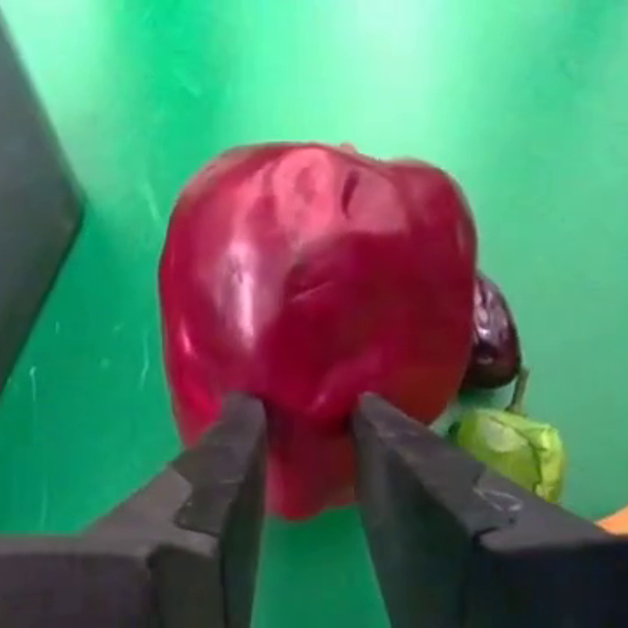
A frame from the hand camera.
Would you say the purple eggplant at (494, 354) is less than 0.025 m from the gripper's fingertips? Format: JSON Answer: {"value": false}
